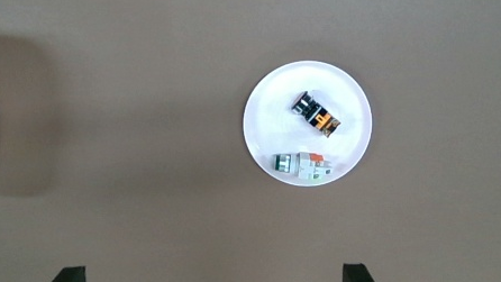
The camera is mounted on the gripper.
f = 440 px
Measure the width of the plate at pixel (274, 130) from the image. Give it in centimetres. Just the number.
18.5
